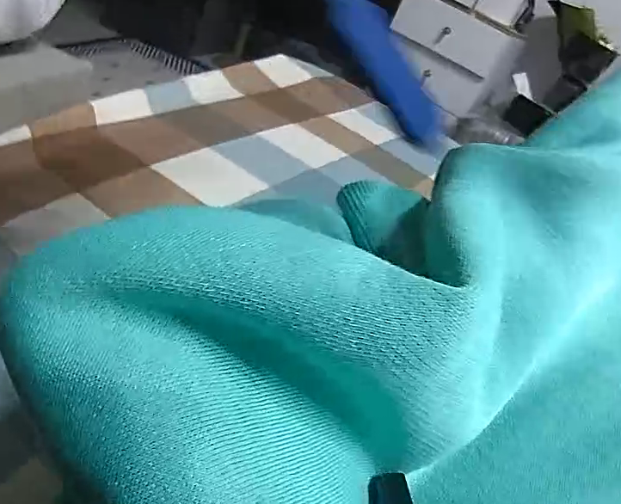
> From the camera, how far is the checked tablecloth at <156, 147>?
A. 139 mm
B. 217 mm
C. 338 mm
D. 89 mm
C
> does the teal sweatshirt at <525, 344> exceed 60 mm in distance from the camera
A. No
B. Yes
B
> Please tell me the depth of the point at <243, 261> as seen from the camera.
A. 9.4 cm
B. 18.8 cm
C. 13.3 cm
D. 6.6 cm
A
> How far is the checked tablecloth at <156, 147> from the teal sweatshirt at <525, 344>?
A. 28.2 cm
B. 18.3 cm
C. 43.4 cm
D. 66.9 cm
A
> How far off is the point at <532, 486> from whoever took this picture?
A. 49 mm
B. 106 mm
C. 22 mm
B
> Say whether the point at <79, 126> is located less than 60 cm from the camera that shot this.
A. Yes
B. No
A
